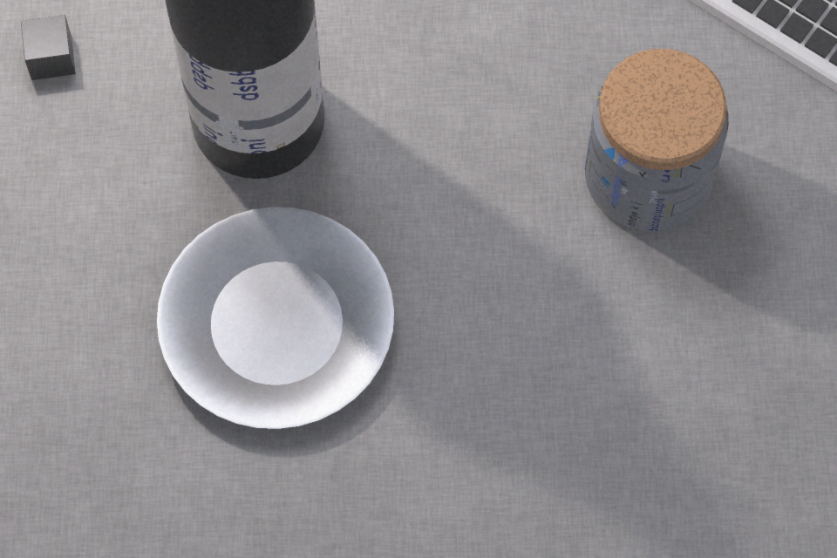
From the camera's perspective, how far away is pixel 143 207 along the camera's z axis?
61.04 inches

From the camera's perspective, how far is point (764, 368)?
4.949 ft

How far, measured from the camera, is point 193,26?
1.37 metres

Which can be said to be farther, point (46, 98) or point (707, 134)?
point (46, 98)

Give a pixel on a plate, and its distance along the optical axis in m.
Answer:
[275,317], 1.518 m

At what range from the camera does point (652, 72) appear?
146.6 centimetres

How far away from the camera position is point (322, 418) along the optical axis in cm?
149.7

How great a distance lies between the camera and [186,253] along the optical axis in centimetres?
152.1

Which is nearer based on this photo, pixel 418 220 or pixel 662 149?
pixel 662 149

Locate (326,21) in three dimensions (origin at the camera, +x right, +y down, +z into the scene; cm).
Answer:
(-6.2, -17.3, 160.0)

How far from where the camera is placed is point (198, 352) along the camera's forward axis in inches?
59.15

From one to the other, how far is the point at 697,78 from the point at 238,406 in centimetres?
35.0

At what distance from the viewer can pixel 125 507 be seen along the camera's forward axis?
1.48 meters

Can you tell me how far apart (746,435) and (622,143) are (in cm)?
20.3

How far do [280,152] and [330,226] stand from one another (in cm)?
5.8

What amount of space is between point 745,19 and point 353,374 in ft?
1.18

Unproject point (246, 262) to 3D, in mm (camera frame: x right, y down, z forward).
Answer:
(-111, -10, 1530)
